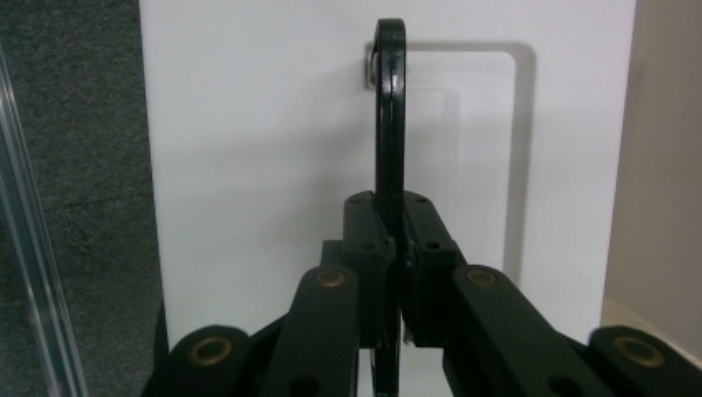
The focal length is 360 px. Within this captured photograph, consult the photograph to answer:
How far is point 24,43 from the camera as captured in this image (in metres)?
0.80

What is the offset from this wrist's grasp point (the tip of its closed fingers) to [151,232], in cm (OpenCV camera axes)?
(-51.4, 7.7, 79.0)

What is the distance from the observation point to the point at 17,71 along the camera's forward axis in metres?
0.81

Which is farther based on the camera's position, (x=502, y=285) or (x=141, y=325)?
(x=141, y=325)

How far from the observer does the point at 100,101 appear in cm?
83.2

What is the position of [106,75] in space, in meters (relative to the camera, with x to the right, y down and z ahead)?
(-0.563, -0.285, 0.820)

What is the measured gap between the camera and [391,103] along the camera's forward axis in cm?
8.9

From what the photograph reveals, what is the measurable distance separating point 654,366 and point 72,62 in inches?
42.14

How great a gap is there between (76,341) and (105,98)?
649 millimetres

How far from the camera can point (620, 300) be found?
27.1 centimetres

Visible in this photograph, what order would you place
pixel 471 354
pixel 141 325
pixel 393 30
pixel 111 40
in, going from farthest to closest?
pixel 141 325 → pixel 111 40 → pixel 393 30 → pixel 471 354

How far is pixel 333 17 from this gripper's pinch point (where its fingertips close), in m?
0.14

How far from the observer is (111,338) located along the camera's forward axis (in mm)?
961

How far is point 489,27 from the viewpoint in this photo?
205 millimetres

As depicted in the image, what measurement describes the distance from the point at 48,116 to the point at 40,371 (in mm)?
670

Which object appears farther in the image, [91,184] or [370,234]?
[91,184]

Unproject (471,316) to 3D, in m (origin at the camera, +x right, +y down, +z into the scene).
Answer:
(0.022, 0.021, 0.064)

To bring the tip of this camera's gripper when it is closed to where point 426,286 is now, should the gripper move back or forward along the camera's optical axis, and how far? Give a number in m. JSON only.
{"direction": "back", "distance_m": 0.035}

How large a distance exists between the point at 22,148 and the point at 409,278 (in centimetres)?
109.6

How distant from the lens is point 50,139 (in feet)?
2.76

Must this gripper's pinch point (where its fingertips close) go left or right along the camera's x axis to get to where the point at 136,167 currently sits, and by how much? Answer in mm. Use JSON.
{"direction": "left", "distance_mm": 531}

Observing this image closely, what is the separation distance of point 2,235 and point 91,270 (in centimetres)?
20.5

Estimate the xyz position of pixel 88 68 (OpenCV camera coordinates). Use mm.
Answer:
(-600, -298, 814)

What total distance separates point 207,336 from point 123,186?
97.6cm

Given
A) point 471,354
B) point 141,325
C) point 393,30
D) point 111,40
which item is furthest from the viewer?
point 141,325

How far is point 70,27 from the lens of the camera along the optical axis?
2.602 feet

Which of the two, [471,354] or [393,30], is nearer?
[471,354]
